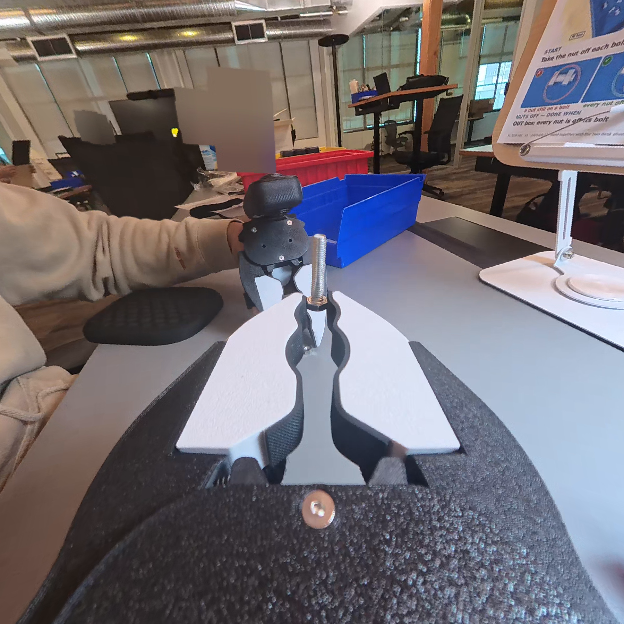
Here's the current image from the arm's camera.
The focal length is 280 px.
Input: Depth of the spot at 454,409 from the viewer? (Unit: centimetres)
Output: Around 7 centimetres
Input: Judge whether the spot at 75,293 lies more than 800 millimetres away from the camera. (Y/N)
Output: N
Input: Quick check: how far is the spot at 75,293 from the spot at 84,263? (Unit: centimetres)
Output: Around 6 centimetres
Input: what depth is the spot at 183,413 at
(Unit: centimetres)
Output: Around 7 centimetres
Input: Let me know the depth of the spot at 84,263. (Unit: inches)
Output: Around 16 inches
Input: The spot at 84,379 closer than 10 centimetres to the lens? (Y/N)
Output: N
